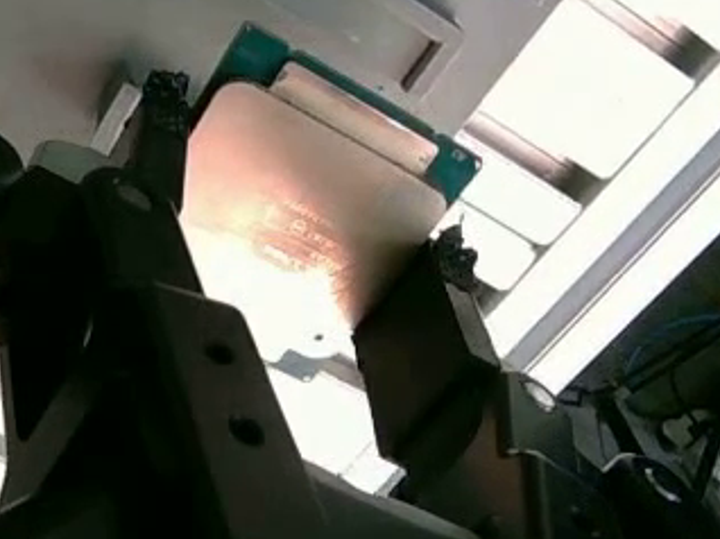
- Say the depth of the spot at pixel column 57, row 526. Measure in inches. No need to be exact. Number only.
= 3
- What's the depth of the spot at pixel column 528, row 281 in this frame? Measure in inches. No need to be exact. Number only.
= 10
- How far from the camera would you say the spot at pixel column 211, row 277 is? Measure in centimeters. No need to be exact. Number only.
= 15
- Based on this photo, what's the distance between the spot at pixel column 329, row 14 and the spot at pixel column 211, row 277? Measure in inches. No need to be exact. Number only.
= 3
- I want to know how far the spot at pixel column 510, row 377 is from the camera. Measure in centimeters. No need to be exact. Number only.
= 13
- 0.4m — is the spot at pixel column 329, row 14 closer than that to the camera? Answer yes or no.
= yes
